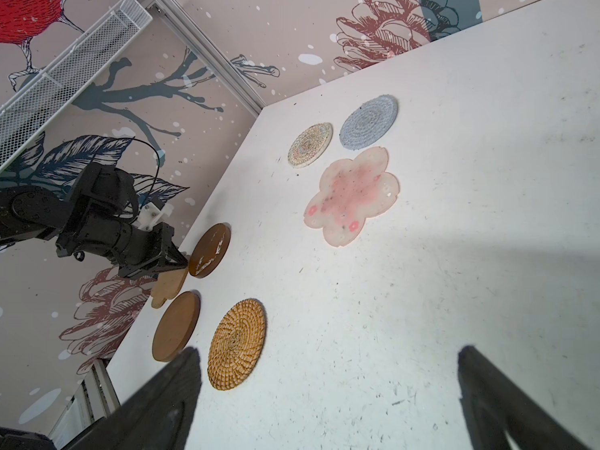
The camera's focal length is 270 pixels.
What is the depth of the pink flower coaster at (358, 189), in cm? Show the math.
Real size: about 14.1 cm
Edge pixels: (312, 228), (388, 161)
Apparent size = sqrt((388 - 312)^2 + (228 - 161)^2) = 101 px
Distance = focal length * real size / apparent size = 270 * 14.1 / 101 = 37.7 cm
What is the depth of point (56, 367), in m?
0.556
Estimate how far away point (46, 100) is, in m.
0.509
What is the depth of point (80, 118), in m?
0.577
